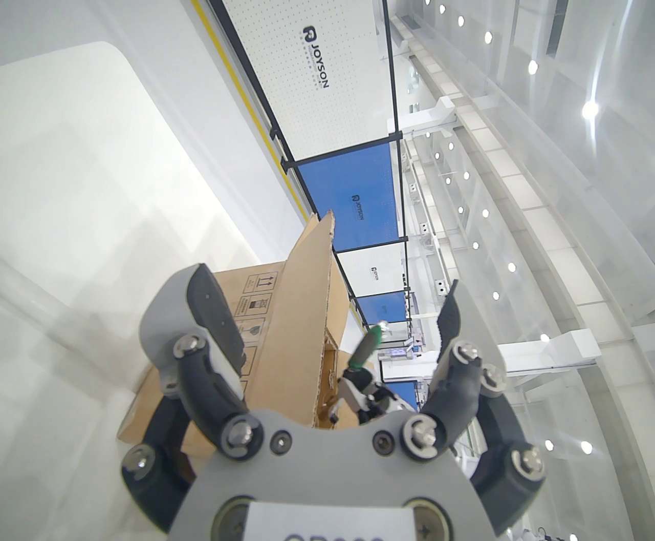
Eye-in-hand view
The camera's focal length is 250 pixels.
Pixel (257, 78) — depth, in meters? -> 1.863 meters
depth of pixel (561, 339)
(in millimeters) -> 4472 millimeters
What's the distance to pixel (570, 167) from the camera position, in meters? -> 4.367 meters
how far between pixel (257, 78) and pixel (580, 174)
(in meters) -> 5.708 meters
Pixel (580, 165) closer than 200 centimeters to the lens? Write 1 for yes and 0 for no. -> 0
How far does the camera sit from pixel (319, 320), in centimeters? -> 20.6 centimeters
